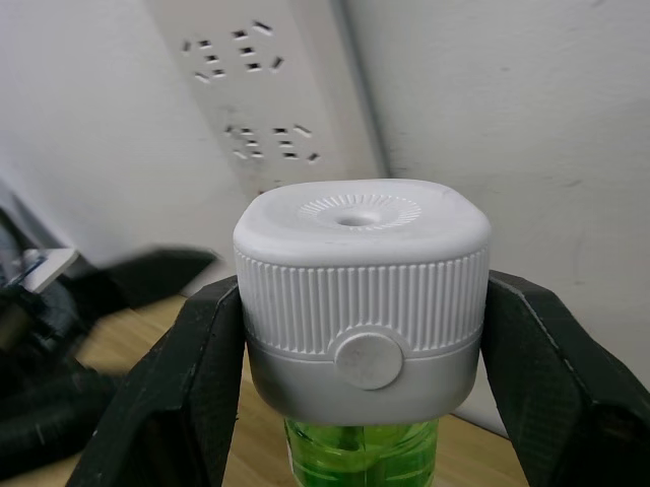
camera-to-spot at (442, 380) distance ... 79 mm
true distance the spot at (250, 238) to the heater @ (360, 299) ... 24 mm
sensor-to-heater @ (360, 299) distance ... 73 mm
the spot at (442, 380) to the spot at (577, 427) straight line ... 25 mm
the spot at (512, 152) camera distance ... 157 mm
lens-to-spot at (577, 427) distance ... 60 mm
